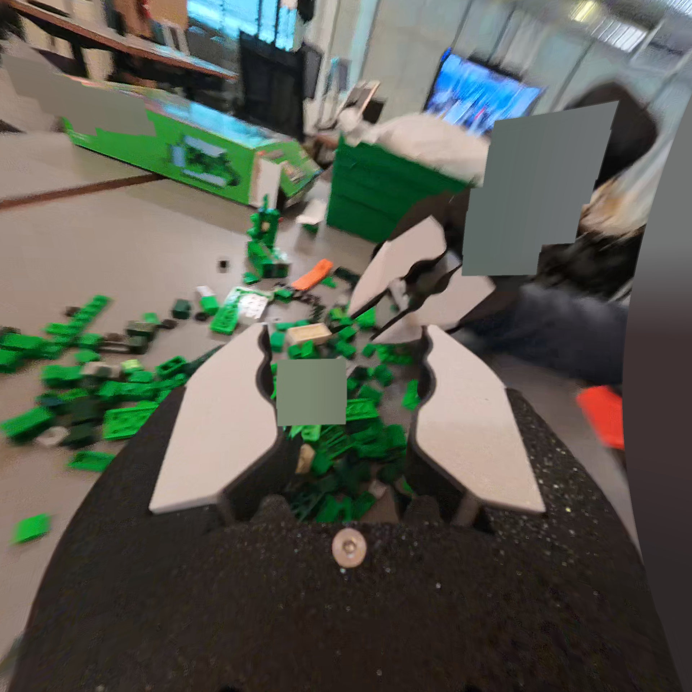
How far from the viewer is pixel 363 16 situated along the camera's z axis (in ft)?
13.956

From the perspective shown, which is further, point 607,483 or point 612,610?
point 607,483

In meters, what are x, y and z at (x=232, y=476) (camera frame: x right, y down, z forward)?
(-0.025, 0.029, 0.064)

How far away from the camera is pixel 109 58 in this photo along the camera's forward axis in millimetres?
3463

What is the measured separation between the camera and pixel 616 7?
3628 mm

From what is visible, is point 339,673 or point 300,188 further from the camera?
point 300,188

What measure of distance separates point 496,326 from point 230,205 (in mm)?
393

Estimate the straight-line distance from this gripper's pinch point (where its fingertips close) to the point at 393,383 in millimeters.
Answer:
113

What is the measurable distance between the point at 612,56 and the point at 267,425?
704.0cm

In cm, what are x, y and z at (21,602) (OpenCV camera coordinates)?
(-11.5, 9.0, 10.3)

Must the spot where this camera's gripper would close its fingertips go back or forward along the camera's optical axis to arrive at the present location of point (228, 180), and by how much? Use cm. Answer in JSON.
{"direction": "forward", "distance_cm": 27.3}

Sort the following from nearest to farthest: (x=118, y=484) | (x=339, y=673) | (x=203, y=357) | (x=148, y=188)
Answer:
1. (x=339, y=673)
2. (x=118, y=484)
3. (x=203, y=357)
4. (x=148, y=188)

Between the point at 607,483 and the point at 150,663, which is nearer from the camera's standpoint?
the point at 150,663

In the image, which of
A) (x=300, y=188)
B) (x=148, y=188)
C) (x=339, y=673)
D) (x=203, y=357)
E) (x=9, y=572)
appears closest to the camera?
(x=339, y=673)

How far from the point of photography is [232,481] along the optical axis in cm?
6.4

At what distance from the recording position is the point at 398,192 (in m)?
0.428

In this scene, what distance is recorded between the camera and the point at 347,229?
481 mm

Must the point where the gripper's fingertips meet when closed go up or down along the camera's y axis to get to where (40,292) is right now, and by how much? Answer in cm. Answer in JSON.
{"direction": "up", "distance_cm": 2.9}

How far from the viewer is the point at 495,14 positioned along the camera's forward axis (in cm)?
428.6

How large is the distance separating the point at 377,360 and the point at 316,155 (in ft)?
8.425

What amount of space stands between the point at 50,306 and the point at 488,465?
0.275m

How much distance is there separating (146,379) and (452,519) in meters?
0.177

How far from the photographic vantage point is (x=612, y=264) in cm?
213.4

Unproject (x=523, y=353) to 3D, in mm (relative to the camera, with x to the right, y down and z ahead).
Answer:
(199, 8, 325)

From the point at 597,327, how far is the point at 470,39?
21.327 ft

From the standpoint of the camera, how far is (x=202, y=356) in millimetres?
192

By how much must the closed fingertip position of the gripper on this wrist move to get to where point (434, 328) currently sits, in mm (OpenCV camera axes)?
(37, 1, -23)
